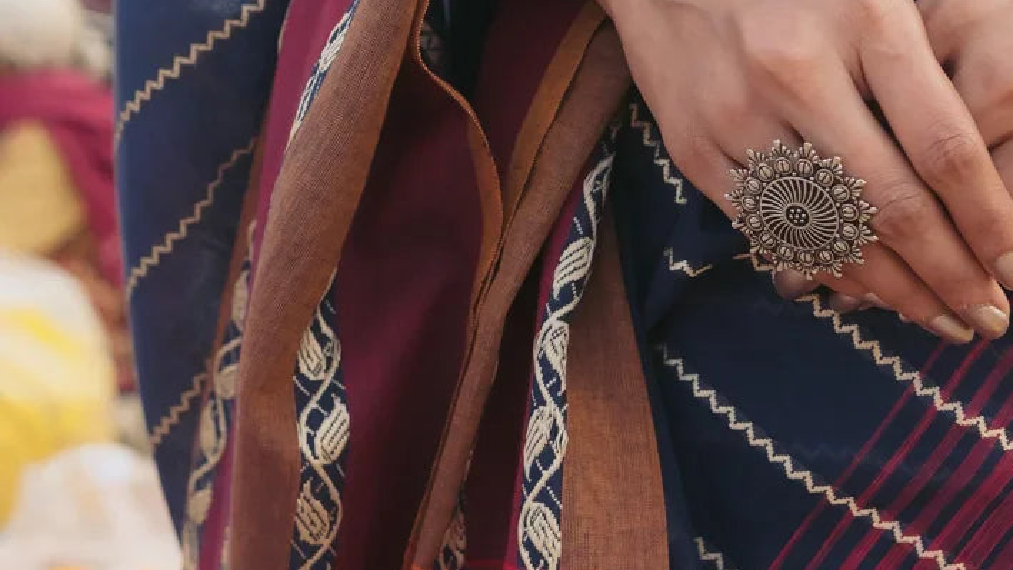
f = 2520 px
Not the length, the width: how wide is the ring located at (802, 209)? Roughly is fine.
4cm.
